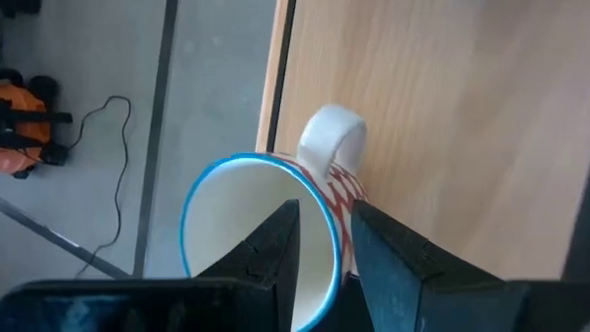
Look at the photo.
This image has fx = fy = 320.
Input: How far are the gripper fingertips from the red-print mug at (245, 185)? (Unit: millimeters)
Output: 37
